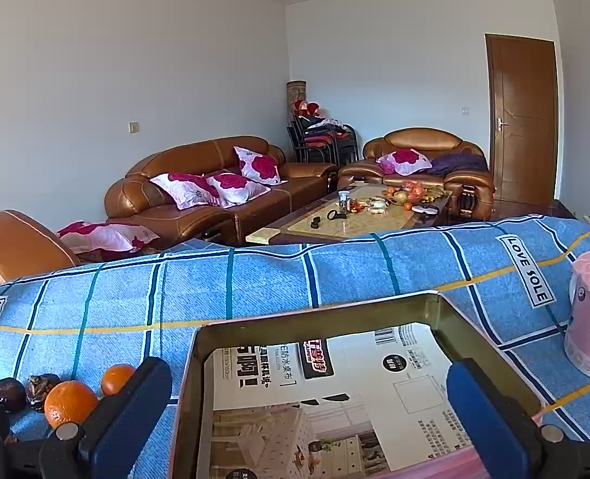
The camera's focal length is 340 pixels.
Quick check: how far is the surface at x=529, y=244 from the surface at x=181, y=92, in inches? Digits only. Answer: 122.8
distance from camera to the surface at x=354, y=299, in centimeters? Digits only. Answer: 30.0
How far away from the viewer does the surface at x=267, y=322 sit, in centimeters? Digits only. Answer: 25.2
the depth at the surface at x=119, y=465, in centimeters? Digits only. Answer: 6.1
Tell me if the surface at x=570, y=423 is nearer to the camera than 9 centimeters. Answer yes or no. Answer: no
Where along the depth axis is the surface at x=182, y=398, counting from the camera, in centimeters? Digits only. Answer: 17.4
